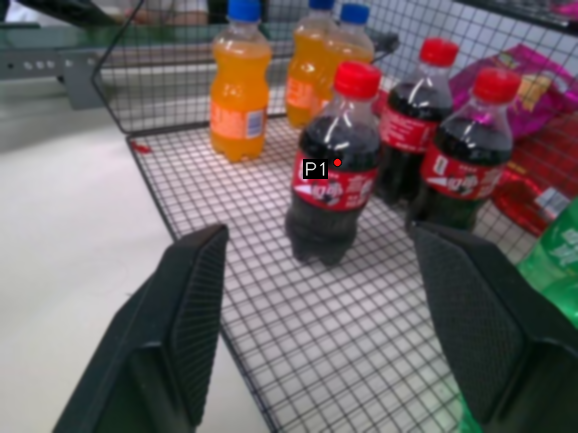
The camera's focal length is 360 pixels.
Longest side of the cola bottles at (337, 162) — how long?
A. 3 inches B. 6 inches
B. 6 inches
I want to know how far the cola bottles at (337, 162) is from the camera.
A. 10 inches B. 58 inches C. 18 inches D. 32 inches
A. 10 inches
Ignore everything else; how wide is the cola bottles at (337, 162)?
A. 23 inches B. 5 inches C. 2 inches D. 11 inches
C. 2 inches
